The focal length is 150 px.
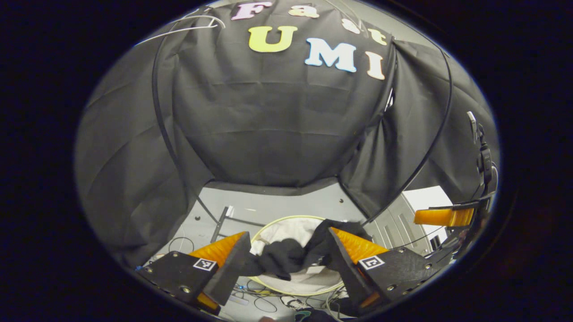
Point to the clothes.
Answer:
(291, 255)

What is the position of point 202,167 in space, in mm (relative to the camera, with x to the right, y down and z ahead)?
(-677, 36, 1023)

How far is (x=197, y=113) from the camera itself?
74.4 cm

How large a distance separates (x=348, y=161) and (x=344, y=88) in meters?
0.68

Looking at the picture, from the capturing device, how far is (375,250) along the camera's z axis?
2.84 inches

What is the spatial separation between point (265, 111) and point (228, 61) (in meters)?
0.47

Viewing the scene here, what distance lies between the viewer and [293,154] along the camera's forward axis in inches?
40.03

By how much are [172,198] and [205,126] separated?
2.113 feet

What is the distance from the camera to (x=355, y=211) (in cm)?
103.7

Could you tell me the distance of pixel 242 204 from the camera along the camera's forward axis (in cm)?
106.1

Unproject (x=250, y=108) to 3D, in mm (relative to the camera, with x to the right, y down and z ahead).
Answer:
(-215, -380, 803)

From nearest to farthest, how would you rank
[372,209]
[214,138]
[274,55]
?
[274,55], [214,138], [372,209]

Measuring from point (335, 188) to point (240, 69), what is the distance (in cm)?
129.5

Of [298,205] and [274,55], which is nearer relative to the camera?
[274,55]

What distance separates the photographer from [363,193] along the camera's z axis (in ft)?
3.74

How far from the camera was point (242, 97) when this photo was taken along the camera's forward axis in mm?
755

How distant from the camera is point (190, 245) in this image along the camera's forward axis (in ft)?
2.31

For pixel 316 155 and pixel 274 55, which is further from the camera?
pixel 316 155
